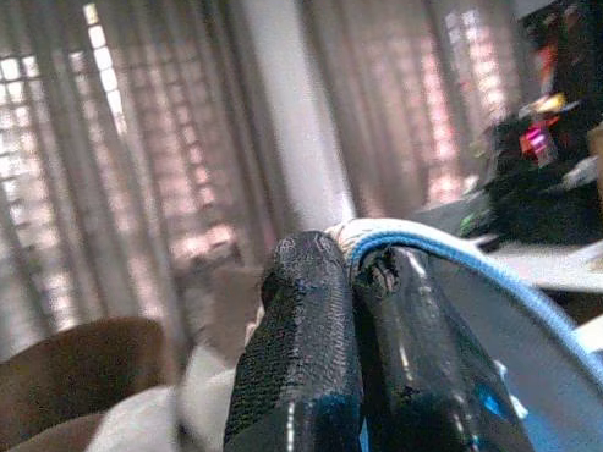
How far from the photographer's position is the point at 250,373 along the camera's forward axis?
63 mm

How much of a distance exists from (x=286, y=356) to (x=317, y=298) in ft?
0.04

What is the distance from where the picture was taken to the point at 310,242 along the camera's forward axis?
0.290ft

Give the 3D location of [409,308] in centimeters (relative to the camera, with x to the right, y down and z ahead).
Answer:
(1.5, 1.2, 7.2)

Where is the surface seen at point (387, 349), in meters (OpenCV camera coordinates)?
(0.011, 0.016, 0.067)

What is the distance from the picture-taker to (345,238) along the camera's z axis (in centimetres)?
8.9

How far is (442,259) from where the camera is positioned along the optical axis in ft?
0.34

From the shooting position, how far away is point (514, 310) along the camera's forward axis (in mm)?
132

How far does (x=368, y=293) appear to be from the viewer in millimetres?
79

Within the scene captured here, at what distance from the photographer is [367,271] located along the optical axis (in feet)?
0.28

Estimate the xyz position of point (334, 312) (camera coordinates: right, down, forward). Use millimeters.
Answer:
(5, 12, 69)

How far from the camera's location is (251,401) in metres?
0.06

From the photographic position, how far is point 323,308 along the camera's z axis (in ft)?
0.23
